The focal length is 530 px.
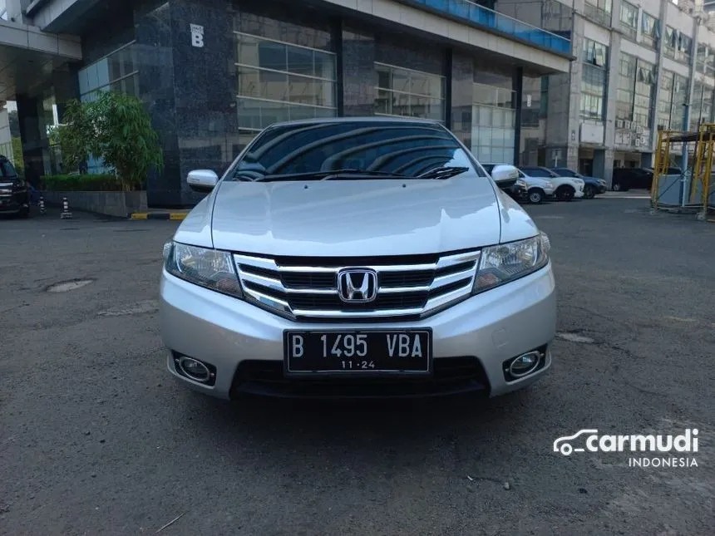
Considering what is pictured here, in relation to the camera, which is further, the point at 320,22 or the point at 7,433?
the point at 320,22

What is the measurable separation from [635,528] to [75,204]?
65.2ft

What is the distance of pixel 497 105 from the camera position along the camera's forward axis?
2830 centimetres

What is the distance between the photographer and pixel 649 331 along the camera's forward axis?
4109mm

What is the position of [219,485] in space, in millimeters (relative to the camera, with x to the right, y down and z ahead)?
(-561, 883, 2135)

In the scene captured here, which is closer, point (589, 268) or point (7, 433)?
point (7, 433)

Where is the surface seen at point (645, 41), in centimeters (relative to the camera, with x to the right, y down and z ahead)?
(2359, -1851, 4309)

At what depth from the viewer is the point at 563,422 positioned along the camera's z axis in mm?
2635

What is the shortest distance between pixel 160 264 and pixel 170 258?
4.63 m

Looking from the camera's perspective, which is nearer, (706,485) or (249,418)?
(706,485)

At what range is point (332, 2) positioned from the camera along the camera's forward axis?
18031 millimetres

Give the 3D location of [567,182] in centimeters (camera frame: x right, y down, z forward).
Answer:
(882, -360, 2212)

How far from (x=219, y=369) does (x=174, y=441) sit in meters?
0.56

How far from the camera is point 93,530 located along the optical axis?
1870 millimetres

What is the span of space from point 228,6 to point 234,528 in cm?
1778

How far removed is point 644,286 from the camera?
569cm

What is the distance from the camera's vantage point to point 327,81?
20.2 meters

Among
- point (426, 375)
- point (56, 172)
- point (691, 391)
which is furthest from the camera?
point (56, 172)

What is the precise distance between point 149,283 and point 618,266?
19.0ft

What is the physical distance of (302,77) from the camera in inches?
757

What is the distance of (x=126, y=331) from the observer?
418 cm

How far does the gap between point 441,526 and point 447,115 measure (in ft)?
82.5

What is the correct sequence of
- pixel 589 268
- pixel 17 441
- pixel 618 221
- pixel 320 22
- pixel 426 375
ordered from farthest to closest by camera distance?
pixel 320 22
pixel 618 221
pixel 589 268
pixel 17 441
pixel 426 375
